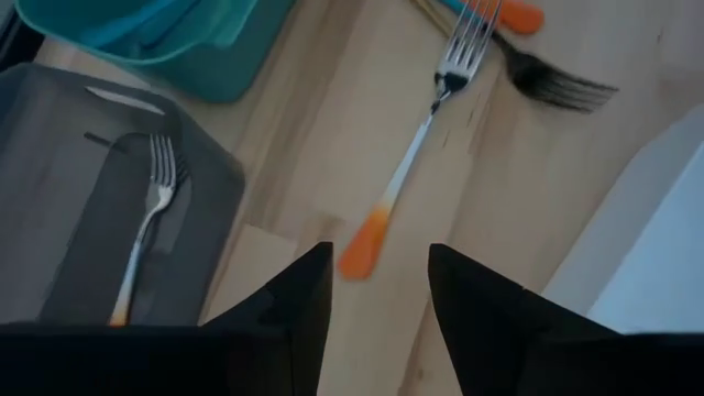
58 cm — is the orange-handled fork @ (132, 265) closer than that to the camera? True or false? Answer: True
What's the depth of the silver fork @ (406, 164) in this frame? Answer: 24.0 cm
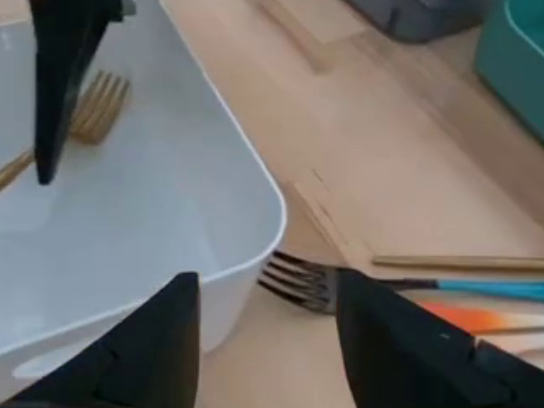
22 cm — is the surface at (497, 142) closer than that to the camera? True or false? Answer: False
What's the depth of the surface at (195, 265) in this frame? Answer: 25.7 cm
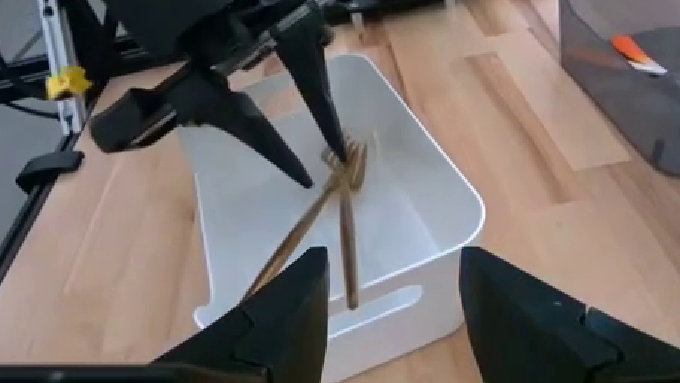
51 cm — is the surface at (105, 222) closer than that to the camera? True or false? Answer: True
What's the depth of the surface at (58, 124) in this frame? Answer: 58.2 cm
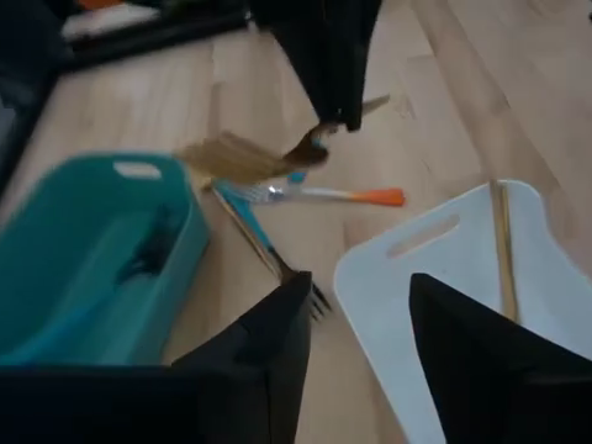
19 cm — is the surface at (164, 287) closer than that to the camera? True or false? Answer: False
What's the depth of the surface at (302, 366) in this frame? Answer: 8.8 cm
